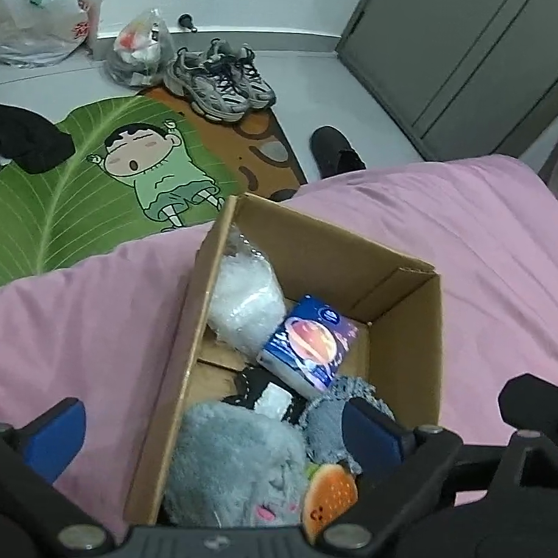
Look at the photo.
(1) If an ultrasonic sensor beside the lens pinged both, which echo would return first: the grey fuzzy toy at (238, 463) or the blue tissue pack?
Solution: The grey fuzzy toy
(2) If you ran a tape measure from the lens to each object, which of the grey fuzzy toy or the blue tissue pack would give the larger reading?
Solution: The blue tissue pack
(3) If something struck the cardboard box at (384, 289) on its left as seen in the photo, would the cardboard box at (384, 289) move toward the middle or the edge of the frame?
Solution: The edge
